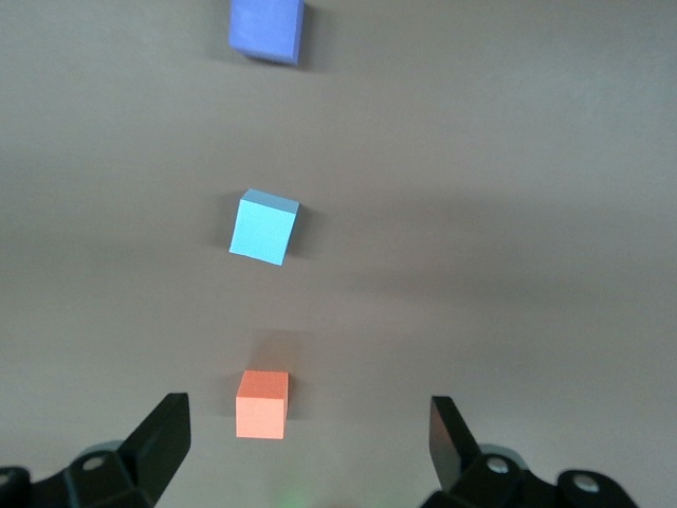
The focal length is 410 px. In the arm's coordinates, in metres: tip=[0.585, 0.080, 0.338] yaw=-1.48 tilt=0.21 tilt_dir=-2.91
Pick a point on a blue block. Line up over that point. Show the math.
Blue block: at (264, 25)
Going straight down, the gripper lands at: (320, 214)
Offset right in the image ≈ -0.045 m
Offset up in the image ≈ 0.191 m
Image right, in the arm's axes = (cos(yaw), sin(yaw)) = (cos(-1.48), sin(-1.48)) = (0.091, -0.996)
Image up, in the arm's axes = (-sin(yaw), cos(yaw)) = (0.996, 0.091)
Move = offset right × image right + offset up × image up = -0.045 × (0.091, -0.996) + 0.191 × (0.996, 0.091) = (0.186, 0.062) m
New position = tip + move = (0.585, 0.080) + (0.186, 0.062) = (0.771, 0.142) m
Distance to move = √(0.186² + 0.062²) = 0.196 m
Lined up already (within 0.02 m)? 0.196 ≥ 0.02, so no
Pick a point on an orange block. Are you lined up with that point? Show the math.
Orange block: at (261, 399)
Going straight down, the gripper lands at: (320, 214)
Offset right in the image ≈ -0.078 m
Offset up in the image ≈ -0.222 m
Image right, in the arm's axes = (cos(yaw), sin(yaw)) = (cos(-1.48), sin(-1.48)) = (0.091, -0.996)
Image up, in the arm's axes = (-sin(yaw), cos(yaw)) = (0.996, 0.091)
Move = offset right × image right + offset up × image up = -0.078 × (0.091, -0.996) + (-0.222) × (0.996, 0.091) = (-0.228, 0.057) m
New position = tip + move = (0.585, 0.080) + (-0.228, 0.057) = (0.357, 0.137) m
Distance to move = √((-0.228)² + 0.057²) = 0.235 m
Lined up (within 0.02 m)? 0.235 ≥ 0.02, so no
